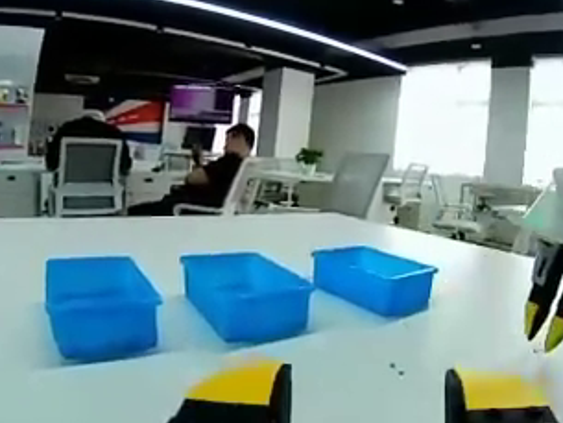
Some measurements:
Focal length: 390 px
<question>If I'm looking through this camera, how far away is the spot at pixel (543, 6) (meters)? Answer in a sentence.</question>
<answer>The spot at pixel (543, 6) sits 2.76 m from the camera.</answer>
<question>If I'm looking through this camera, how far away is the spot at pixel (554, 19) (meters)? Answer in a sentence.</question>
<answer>The spot at pixel (554, 19) sits 2.88 m from the camera.</answer>
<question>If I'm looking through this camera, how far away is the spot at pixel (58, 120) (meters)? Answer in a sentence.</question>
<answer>The spot at pixel (58, 120) sits 4.85 m from the camera.</answer>
